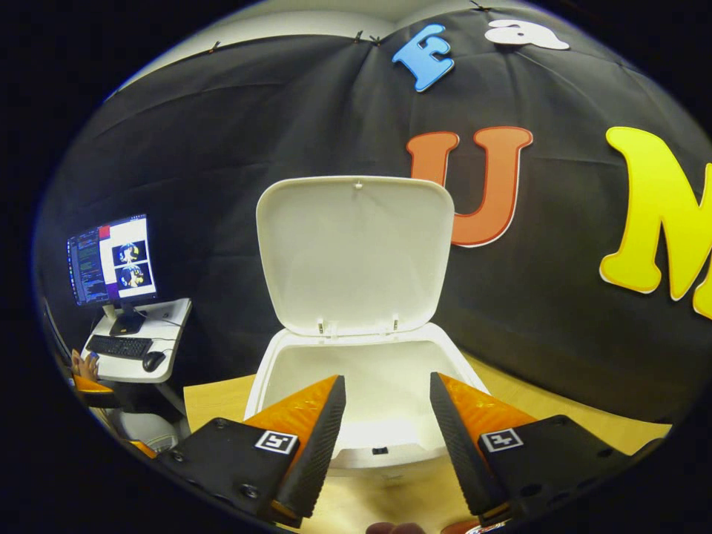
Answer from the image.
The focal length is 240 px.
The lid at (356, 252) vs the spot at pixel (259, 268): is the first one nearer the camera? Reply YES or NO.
YES
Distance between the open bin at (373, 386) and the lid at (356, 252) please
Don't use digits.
Twenty-three centimetres
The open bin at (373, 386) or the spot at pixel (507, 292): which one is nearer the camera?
The open bin at (373, 386)
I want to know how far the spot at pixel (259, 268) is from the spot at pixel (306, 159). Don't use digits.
Fifty centimetres
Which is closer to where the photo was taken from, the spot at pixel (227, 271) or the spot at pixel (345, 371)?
The spot at pixel (345, 371)
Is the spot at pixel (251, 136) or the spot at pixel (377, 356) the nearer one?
The spot at pixel (377, 356)
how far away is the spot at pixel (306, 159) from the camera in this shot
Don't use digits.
Sixty-six centimetres
